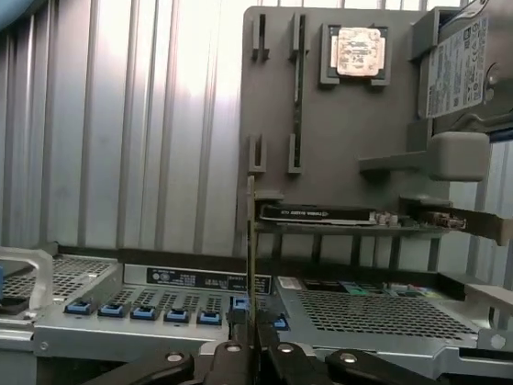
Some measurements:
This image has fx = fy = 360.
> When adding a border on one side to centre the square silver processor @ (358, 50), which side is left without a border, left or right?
left
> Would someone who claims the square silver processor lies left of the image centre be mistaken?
yes
